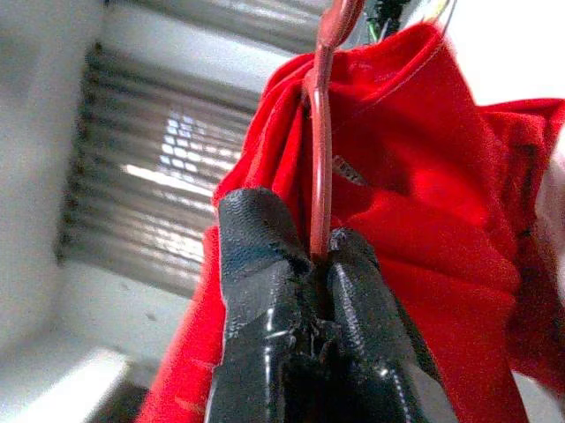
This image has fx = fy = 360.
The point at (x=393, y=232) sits 12.4 centimetres from the camera.
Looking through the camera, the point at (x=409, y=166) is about 14.8 centimetres away.
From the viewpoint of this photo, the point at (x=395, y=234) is 12.4 centimetres away.
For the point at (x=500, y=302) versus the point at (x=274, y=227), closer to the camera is the point at (x=274, y=227).
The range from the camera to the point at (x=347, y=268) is 7.4 centimetres.
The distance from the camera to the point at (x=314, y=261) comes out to 8.2 centimetres.
